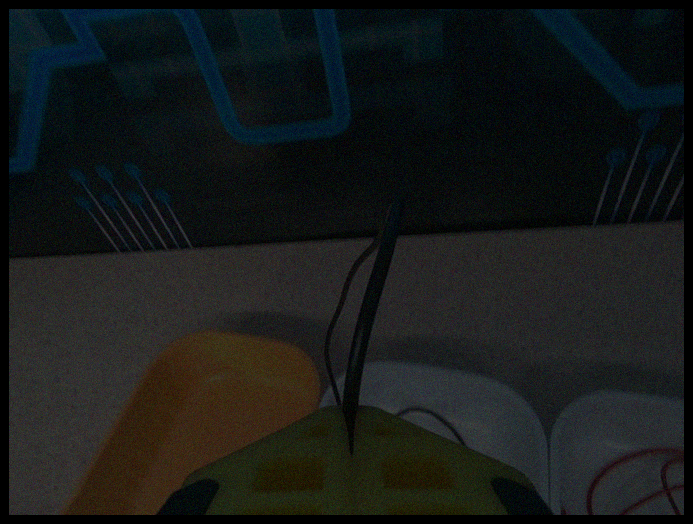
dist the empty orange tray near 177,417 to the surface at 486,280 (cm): 34
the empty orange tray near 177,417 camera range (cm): 41
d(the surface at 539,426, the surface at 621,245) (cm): 27
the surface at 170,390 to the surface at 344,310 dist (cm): 19
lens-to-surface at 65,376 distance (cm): 47
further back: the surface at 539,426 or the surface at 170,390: surface at 170,390
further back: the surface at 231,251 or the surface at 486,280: surface at 231,251
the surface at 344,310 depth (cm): 47
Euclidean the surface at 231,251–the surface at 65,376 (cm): 23
